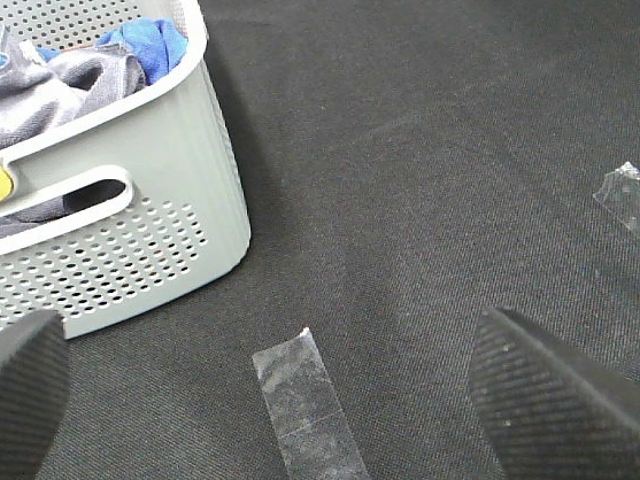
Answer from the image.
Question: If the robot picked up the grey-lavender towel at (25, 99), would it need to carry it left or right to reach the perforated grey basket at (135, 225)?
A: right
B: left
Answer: A: right

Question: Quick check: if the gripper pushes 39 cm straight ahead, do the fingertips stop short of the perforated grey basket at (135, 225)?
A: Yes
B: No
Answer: B: No

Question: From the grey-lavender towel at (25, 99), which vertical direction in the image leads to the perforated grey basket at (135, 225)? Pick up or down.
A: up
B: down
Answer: B: down

